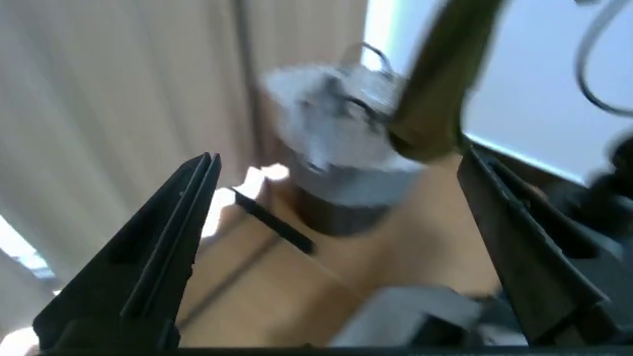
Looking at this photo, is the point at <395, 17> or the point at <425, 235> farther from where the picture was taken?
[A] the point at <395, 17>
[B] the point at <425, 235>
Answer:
A
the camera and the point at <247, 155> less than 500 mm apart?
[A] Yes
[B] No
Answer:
B
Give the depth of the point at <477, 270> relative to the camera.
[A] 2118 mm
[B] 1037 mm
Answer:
B
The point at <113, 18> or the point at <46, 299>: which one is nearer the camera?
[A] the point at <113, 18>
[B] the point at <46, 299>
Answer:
A
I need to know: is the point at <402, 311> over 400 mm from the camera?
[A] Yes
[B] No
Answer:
A
